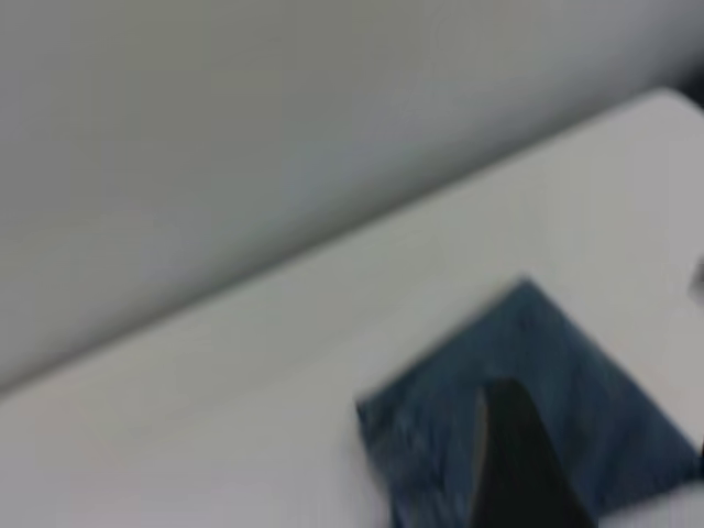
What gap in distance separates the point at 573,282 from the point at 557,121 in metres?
0.225

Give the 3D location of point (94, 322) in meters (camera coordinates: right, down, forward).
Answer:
(-0.210, 0.041, 0.538)

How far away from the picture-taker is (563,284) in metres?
0.520

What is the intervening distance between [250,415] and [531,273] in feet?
0.792

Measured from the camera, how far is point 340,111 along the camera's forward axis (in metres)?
0.511

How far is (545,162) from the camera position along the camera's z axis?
61.9 centimetres

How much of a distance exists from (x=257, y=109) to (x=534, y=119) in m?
0.304

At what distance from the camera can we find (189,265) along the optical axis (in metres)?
0.545

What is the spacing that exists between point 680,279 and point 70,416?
1.522ft

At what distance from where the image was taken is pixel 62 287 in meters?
0.495

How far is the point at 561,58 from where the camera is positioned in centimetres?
60.9

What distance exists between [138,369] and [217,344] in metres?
0.062

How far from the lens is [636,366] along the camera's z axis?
46.2cm

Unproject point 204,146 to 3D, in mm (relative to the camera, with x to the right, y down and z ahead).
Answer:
(-107, -86, 466)

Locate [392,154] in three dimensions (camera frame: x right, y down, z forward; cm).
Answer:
(2.8, -10.1, 58.0)

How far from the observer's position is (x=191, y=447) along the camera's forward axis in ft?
1.548

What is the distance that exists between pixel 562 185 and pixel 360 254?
190 mm

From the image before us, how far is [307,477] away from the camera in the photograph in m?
0.445
